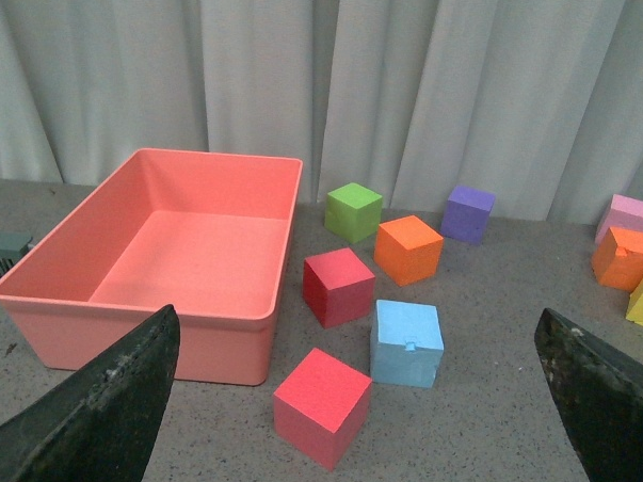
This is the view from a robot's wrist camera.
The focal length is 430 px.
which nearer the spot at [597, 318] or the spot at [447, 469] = The spot at [447, 469]
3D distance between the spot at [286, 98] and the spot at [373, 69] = 0.135 meters
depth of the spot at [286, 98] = 0.640 meters
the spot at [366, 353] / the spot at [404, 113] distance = 0.381 meters
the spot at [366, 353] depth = 0.457 meters
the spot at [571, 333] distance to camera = 0.088 meters
